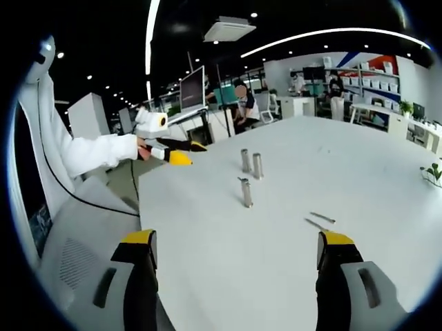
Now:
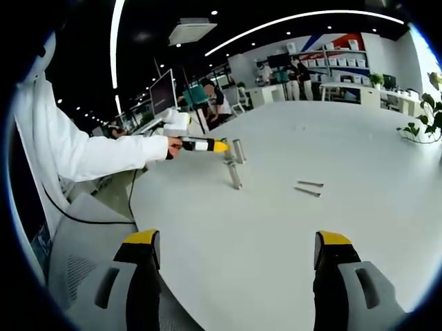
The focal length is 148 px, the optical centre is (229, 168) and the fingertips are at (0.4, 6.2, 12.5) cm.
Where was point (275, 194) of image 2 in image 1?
[284, 221]
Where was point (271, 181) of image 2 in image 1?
[283, 206]
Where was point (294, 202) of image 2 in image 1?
[302, 233]
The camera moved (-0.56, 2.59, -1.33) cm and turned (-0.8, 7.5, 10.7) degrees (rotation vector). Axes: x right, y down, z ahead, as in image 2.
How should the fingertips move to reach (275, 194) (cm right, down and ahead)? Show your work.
Same point in image 1: (284, 221)
Lens distortion: too large to triangulate
Depth by eye ≈ 26.3 cm
Right of the camera ≈ 8.5 cm
Down from the camera ≈ 4.7 cm
From the fingertips = (right, down, depth) − fingertips = (8.5, 4.7, 26.3) − (0.4, 6.2, 12.5) = (8.1, -1.5, 13.8) cm
Between the fingers? no
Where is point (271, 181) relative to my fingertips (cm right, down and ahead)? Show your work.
Same point in image 1: (283, 206)
Lens distortion: too large to triangulate
Depth by eye ≈ 29.5 cm
Right of the camera ≈ 8.7 cm
Down from the camera ≈ 2.6 cm
From the fingertips = (right, down, depth) − fingertips = (8.7, 2.6, 29.5) − (0.4, 6.2, 12.5) = (8.3, -3.6, 17.0) cm
Between the fingers? no
